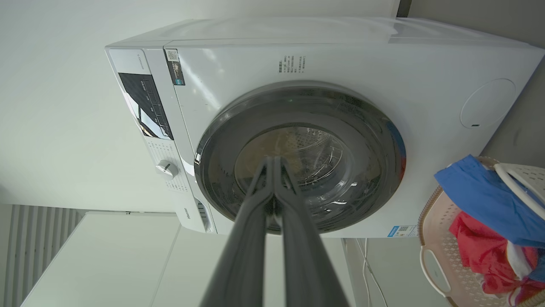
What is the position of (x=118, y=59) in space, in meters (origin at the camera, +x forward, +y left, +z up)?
(0.395, 0.291, 0.176)

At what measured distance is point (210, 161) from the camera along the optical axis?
471 millimetres

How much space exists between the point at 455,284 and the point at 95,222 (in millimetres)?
2112

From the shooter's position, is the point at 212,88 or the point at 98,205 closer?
the point at 212,88

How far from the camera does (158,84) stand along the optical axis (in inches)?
16.02

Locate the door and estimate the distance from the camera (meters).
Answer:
(328, 166), 0.570 meters

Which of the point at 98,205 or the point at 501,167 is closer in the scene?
the point at 501,167

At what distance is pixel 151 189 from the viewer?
147.8 cm

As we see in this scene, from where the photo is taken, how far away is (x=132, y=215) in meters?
1.635

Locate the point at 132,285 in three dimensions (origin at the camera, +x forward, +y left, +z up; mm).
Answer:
(1213, 815, -789)

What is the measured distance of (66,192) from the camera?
59.78 inches

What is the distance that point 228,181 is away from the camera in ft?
1.764

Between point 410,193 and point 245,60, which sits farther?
point 410,193

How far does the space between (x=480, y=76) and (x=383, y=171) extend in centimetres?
25.1

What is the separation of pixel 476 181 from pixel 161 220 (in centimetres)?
179.9

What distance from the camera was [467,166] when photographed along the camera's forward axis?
0.359m

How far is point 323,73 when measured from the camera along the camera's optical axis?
1.249 feet

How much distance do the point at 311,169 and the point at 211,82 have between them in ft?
1.130
